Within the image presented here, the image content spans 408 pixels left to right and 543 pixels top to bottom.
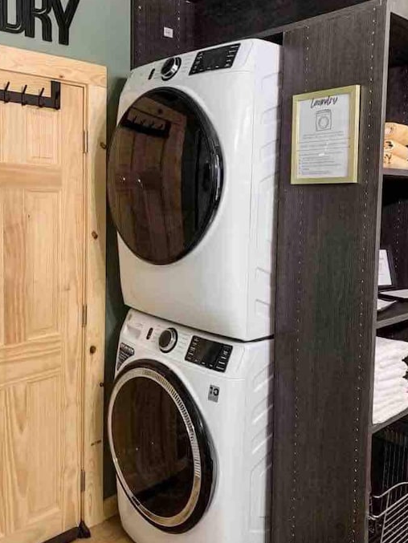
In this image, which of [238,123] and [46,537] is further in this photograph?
[46,537]

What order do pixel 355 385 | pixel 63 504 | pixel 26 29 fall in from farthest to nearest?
1. pixel 63 504
2. pixel 26 29
3. pixel 355 385

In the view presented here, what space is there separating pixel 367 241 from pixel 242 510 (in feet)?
3.22

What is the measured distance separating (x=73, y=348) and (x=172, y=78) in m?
1.14

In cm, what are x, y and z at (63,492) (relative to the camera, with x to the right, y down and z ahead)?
(-58, 91, 229)

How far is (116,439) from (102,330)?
442mm

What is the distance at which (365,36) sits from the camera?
150 cm

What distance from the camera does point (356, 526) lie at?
1.64 meters

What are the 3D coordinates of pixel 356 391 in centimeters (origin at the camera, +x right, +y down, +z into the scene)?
(44, 35, 161)

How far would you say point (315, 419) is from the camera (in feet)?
5.70

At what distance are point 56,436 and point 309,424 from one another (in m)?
1.06

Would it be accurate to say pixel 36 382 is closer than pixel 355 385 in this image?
No

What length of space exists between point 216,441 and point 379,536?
646 mm

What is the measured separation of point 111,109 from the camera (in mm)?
2241

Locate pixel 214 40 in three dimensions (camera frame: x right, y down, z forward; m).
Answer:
(0.05, -1.05, 2.42)

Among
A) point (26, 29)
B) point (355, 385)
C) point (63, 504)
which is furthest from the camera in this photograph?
point (63, 504)

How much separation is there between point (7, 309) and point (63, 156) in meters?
0.62

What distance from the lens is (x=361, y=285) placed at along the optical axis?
1.56m

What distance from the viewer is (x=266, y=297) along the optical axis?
180 centimetres

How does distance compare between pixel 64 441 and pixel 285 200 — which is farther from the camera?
pixel 64 441

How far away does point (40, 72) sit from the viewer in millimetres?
1961

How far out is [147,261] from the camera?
1953 millimetres

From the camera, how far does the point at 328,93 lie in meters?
1.58
